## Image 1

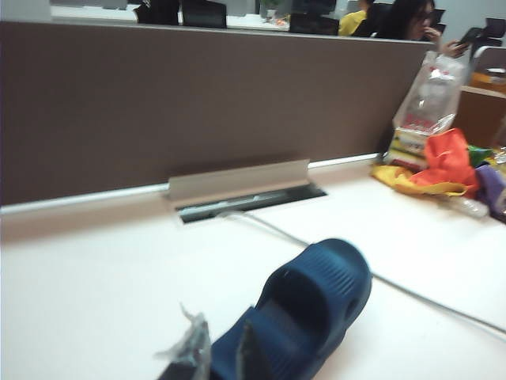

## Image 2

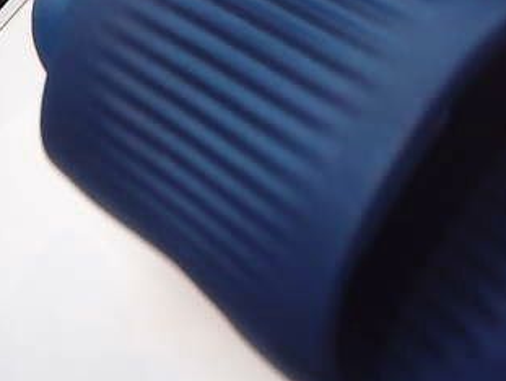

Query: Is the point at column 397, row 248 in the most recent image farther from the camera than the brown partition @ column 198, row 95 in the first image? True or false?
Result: False
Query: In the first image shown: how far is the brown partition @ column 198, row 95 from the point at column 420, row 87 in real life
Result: 0.623 m
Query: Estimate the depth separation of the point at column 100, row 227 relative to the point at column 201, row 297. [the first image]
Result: 0.116 m
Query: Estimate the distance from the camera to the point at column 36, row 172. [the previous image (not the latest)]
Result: 0.647 m
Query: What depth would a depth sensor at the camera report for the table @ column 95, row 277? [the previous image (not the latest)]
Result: 0.564 m
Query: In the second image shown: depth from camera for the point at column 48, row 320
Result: 0.325 m
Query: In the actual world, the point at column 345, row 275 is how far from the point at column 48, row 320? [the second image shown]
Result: 0.215 m
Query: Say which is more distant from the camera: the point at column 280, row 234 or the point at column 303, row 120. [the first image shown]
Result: The point at column 303, row 120
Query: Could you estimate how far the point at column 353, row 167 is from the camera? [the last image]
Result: 0.140 m
